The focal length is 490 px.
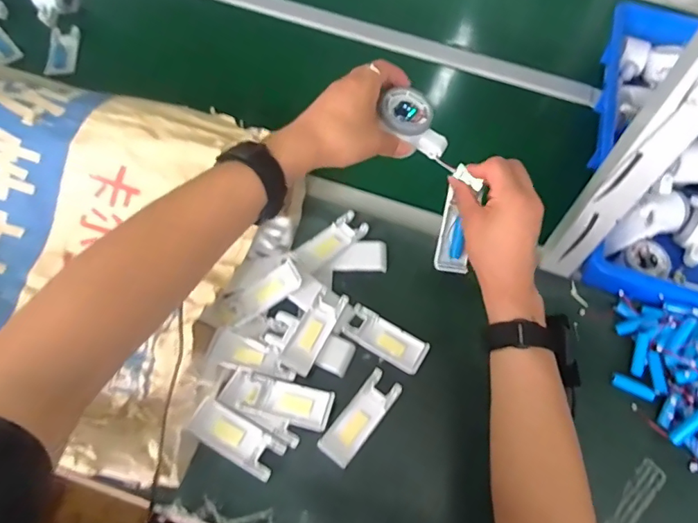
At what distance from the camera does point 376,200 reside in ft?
2.460

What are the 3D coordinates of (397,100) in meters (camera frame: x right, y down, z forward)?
(0.053, -0.169, 0.507)

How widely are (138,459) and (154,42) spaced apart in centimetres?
101.1

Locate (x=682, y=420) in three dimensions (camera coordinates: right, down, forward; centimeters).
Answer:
(39.0, 18.5, 54.5)

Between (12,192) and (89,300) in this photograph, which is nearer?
(89,300)

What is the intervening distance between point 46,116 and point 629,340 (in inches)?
29.58

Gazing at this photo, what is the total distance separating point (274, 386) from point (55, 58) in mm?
691

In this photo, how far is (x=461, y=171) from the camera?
50.8 centimetres

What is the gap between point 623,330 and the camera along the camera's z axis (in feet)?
1.978

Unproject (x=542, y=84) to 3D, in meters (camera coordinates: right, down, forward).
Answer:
(0.351, -0.319, 0.844)

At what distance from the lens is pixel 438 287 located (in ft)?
2.211

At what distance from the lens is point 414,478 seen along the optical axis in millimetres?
572

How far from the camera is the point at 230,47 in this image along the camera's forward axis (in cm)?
129.9

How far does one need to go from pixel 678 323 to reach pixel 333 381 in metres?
0.436

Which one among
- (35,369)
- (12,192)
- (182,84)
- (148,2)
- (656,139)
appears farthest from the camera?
(182,84)

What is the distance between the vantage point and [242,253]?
628 millimetres

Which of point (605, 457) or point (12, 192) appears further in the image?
point (12, 192)

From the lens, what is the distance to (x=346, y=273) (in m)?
0.673

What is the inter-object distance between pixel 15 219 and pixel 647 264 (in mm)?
781

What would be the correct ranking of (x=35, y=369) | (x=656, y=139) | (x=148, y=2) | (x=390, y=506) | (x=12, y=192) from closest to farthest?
(x=35, y=369) → (x=656, y=139) → (x=390, y=506) → (x=12, y=192) → (x=148, y=2)

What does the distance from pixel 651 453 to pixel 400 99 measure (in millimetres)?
500

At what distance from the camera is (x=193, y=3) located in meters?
1.173

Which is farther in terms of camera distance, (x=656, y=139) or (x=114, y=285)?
(x=656, y=139)
